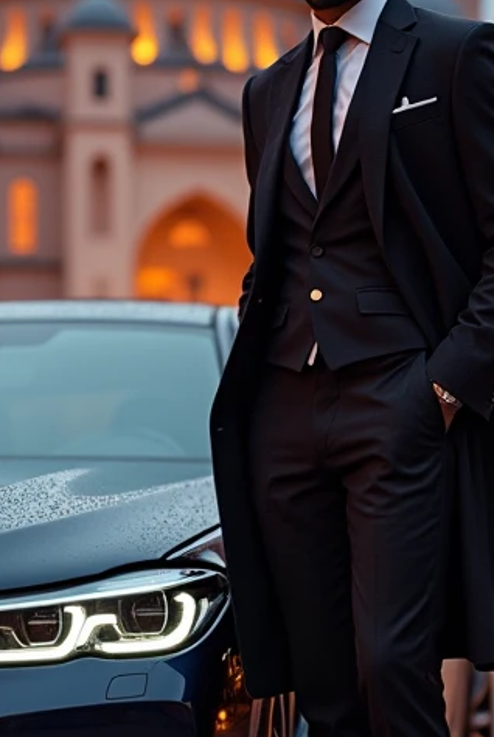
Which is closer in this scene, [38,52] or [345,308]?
[345,308]

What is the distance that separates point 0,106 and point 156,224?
22.0 feet

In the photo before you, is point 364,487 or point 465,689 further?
point 465,689

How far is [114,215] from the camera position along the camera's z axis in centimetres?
6876

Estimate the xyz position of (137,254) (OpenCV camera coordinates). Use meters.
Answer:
(-3.53, -3.68, 70.95)

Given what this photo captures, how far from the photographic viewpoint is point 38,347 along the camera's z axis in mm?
5507

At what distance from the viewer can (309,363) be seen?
12.8 ft

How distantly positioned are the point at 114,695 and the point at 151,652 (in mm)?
123

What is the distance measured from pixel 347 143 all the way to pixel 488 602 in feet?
2.79

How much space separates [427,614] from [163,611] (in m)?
0.49

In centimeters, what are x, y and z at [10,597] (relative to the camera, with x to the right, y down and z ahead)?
(-41, 40, 385)

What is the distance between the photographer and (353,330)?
3.85m

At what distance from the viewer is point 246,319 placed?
13.2 ft

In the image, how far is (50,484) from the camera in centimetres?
443

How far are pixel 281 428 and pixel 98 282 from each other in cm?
6497

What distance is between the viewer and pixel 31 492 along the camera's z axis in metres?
4.33

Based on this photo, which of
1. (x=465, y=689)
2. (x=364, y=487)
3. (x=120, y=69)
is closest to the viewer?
(x=364, y=487)

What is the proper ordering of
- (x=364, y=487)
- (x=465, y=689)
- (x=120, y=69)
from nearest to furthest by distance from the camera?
1. (x=364, y=487)
2. (x=465, y=689)
3. (x=120, y=69)

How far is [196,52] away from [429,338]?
245 feet

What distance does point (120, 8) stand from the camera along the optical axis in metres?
71.9

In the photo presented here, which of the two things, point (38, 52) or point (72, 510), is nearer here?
point (72, 510)

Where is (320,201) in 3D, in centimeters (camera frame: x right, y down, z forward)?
(13, -30, 398)

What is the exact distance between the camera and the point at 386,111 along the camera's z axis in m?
3.94
